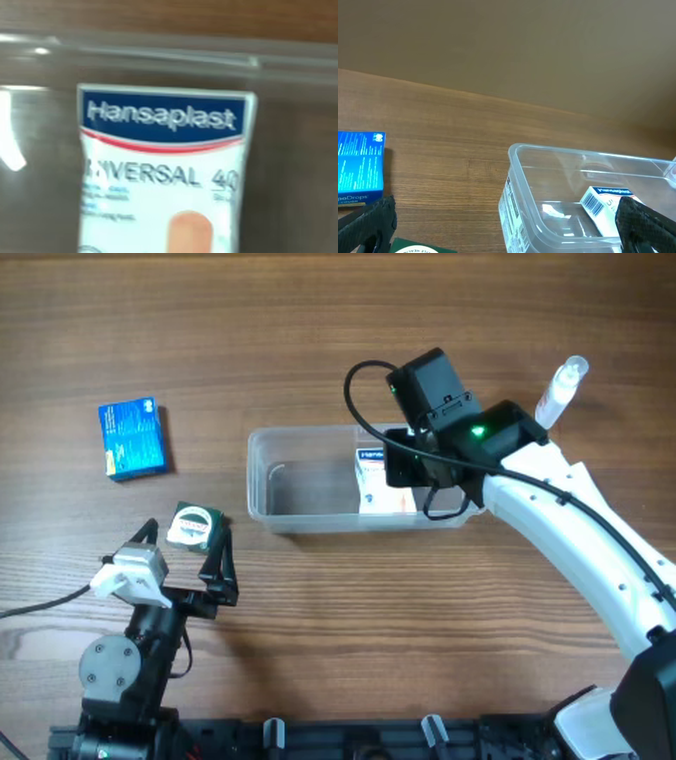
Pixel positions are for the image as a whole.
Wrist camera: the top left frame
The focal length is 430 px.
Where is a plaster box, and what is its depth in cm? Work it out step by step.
Pixel: (161, 203)
Edges: (82, 200), (239, 211)
Apparent size = √((239 - 82)² + (211 - 200)²) = 157 px
Real size ≈ 7.0 cm
Distance = focal length · real size / apparent size = 430 · 7.0 / 157 = 19.2 cm
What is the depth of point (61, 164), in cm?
24.2
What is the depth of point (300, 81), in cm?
22.3
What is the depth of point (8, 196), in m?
0.248
